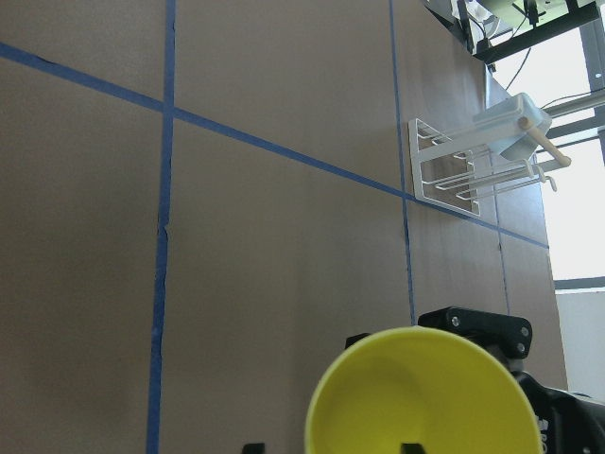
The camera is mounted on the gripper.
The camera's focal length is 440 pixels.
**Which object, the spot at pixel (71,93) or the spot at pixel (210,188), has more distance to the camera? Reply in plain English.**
I'd go with the spot at pixel (210,188).

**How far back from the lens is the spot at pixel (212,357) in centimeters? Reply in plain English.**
It's roughly 37.1 centimetres from the lens.

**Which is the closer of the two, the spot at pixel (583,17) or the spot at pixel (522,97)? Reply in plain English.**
Pretty sure it's the spot at pixel (522,97).

